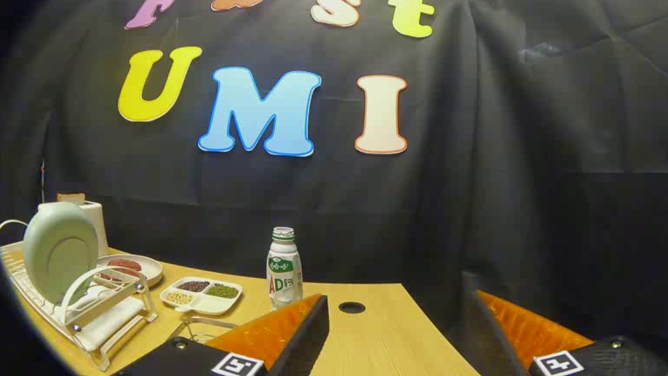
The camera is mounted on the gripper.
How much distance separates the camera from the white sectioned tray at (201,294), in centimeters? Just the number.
49.1

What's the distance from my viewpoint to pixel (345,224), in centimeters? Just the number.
84.9

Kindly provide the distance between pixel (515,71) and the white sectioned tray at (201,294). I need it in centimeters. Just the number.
111.3

